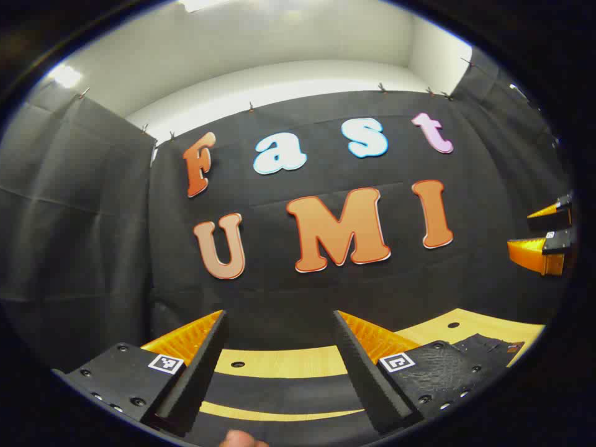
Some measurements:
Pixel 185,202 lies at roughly 0.925m from the camera.
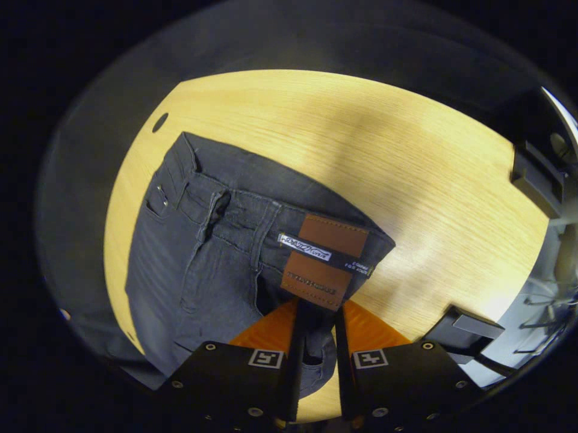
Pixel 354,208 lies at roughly 0.128m from the camera.
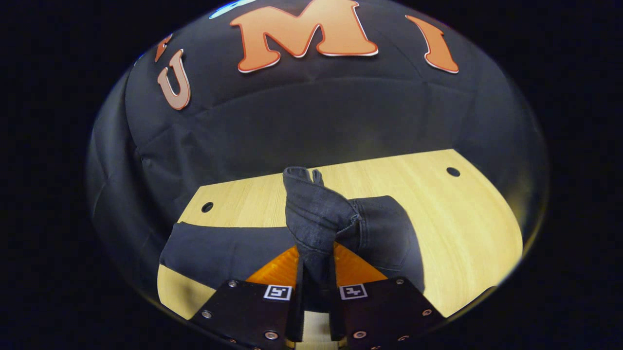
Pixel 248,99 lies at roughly 0.332m from the camera.
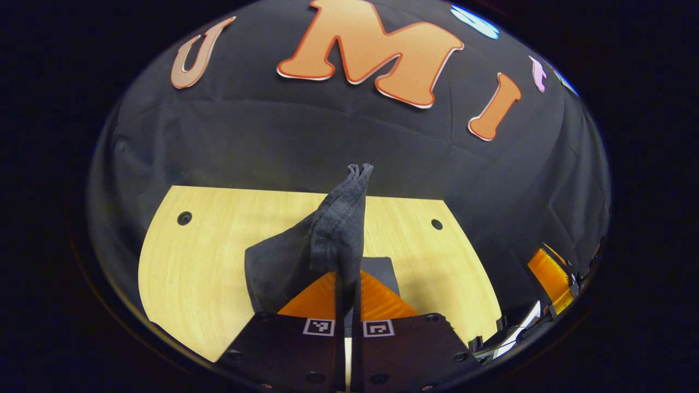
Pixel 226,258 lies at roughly 0.344m from the camera.
